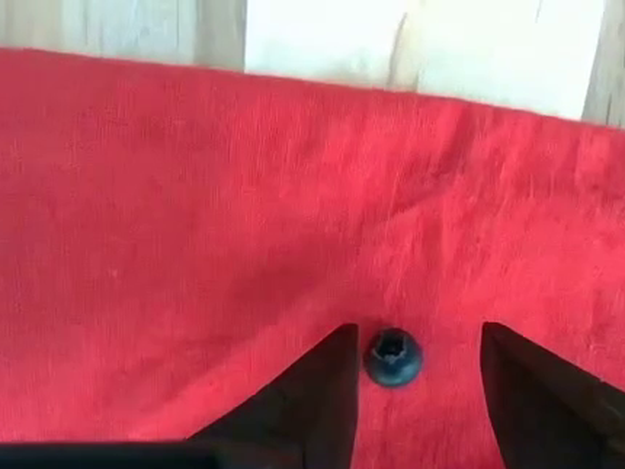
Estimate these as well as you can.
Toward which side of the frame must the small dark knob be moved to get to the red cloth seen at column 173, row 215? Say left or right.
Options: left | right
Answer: left
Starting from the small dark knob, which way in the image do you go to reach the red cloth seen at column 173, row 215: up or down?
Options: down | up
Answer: up
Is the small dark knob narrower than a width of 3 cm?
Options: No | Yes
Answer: Yes
